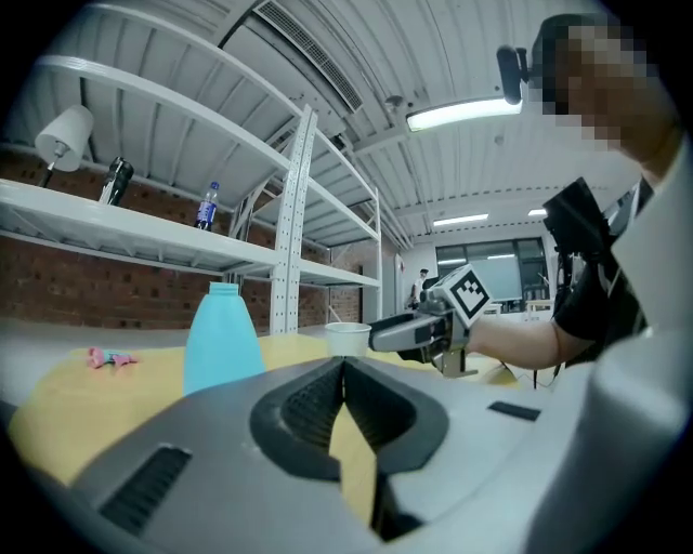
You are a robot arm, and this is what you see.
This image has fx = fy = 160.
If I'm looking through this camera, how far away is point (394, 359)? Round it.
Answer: Approx. 0.33m
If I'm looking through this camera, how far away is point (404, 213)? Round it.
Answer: Approx. 3.24m
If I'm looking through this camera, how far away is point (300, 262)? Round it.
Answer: Approx. 0.65m
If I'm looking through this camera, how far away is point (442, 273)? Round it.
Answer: Approx. 4.46m
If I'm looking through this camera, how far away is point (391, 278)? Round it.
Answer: Approx. 2.18m
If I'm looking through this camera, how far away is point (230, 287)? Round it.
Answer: Approx. 0.12m
